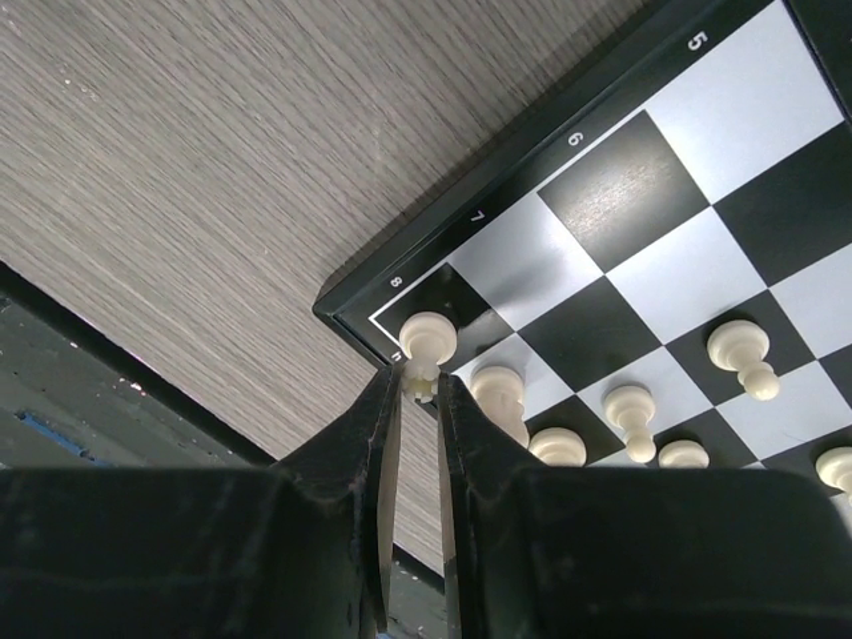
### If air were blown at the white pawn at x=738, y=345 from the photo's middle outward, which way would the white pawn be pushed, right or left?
Right.

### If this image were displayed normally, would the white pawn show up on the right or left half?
Right.

